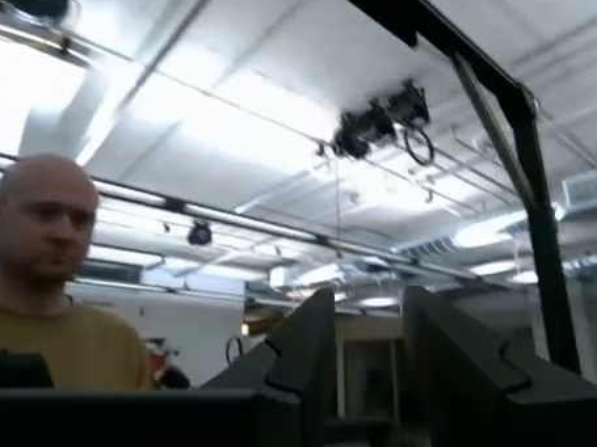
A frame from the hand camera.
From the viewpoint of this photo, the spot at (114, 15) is 226.7 cm away.
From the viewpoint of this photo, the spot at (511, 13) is 221.0 cm away.
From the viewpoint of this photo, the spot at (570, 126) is 303.6 cm away.
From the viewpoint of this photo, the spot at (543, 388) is 5.5 cm away.
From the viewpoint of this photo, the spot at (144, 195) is 268.3 cm away.
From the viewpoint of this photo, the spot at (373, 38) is 245.2 cm away.
